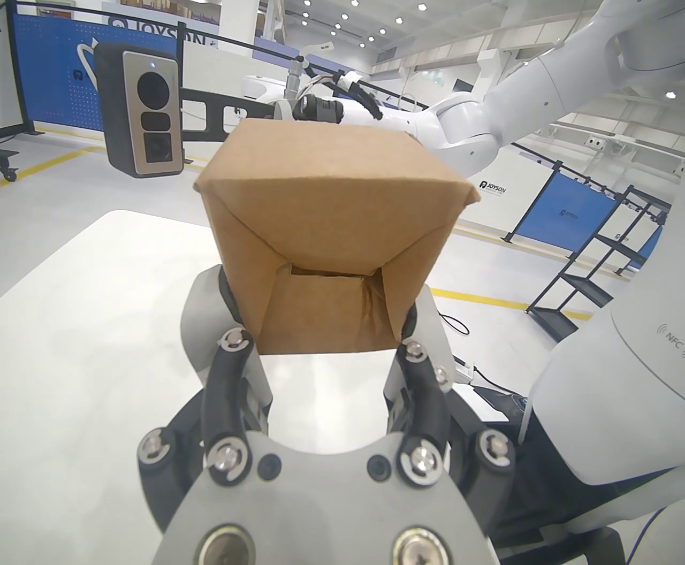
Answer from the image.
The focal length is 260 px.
Operator: Is the surface at (579, 250) more distant from the camera than 0.81 meters? Reply YES or NO.
Robot: YES
Operator: The surface at (313, 212) and the surface at (571, 213): which is further from the camera?
Robot: the surface at (571, 213)
Operator: Could you estimate how far the carton @ (326, 182) is from the camera?
Robot: 0.07 meters
Operator: Would you say the surface at (199, 76) or the surface at (101, 238) is farther from the camera?
Robot: the surface at (199, 76)
Operator: Checking: how far is the surface at (456, 266) from my camera right now?
Robot: 2.34 meters
